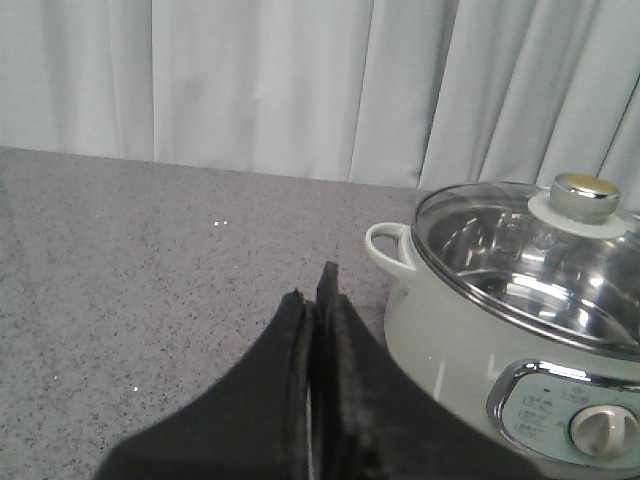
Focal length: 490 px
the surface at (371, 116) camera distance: 76 centimeters.
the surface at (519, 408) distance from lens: 32 centimeters.
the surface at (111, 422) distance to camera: 37 centimeters.
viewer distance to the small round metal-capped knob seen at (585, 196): 35 centimeters.
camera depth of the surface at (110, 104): 76 centimeters.
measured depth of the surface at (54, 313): 47 centimeters.
